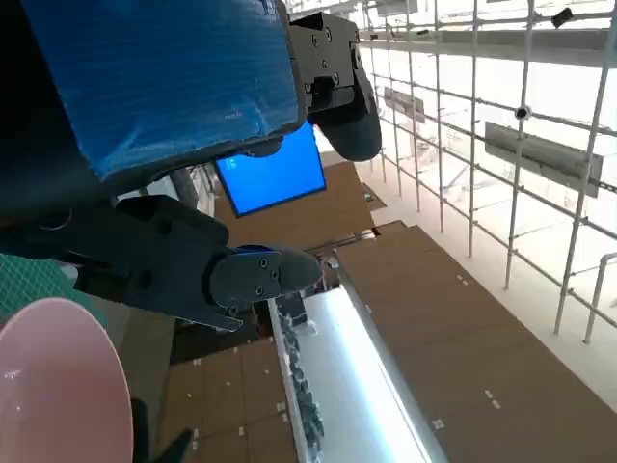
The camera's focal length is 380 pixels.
Query: Could you tell me how far apart the spot at (289, 310) and the spot at (289, 158) really are?
(a) 3.58 m
(b) 2.48 m
Result: (b)
Query: What is the depth value of the spot at (421, 388)?
(a) 1.14 m
(b) 1.71 m
(c) 2.55 m
Result: (c)
Query: Give the depth of the spot at (289, 310) relative to the camera.
(a) 6.55 m
(b) 3.56 m
(c) 1.94 m
(d) 1.05 m
Result: (b)
Query: What's the z-distance of the spot at (536, 168) from the camera?
(a) 13.06 m
(b) 3.41 m
(c) 1.75 m
(d) 6.68 m
Result: (b)
Query: does the camera sit more than 6.3 m from the spot at (281, 373)
(a) Yes
(b) No
Result: (b)
Query: Please give distance of the spot at (434, 406) from the spot at (281, 373).
(a) 0.63 m
(b) 1.11 m
(c) 1.95 m
(d) 0.36 m
Result: (b)
